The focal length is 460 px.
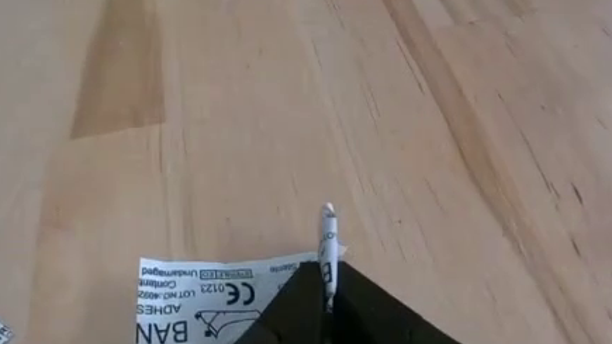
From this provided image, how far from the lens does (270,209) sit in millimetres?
102

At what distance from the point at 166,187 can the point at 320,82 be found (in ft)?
0.158

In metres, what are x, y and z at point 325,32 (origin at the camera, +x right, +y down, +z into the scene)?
(0.005, -0.039, 0.132)

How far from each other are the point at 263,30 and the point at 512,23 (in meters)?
0.070

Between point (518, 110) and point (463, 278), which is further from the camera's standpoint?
point (518, 110)

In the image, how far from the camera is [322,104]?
0.388 ft

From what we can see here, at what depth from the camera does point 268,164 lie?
0.109 metres

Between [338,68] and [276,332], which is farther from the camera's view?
[338,68]

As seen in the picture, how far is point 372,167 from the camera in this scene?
4.26 inches

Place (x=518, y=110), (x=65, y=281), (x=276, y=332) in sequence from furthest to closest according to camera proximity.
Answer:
(x=518, y=110), (x=65, y=281), (x=276, y=332)

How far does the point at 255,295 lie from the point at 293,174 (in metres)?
0.030

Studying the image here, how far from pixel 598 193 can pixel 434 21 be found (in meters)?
0.063

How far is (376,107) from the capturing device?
0.118 metres

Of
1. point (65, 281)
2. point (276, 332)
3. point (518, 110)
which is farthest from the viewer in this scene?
point (518, 110)

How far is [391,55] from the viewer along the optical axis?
0.127 m

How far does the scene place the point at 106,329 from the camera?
3.46 inches

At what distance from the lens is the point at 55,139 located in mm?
112

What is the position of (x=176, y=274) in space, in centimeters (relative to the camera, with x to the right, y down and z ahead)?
(-2.7, 2.2, 9.4)

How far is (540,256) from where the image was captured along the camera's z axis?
0.097m

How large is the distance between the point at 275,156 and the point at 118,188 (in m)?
0.038

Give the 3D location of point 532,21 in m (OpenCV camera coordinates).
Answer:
(0.064, -0.042, 0.134)
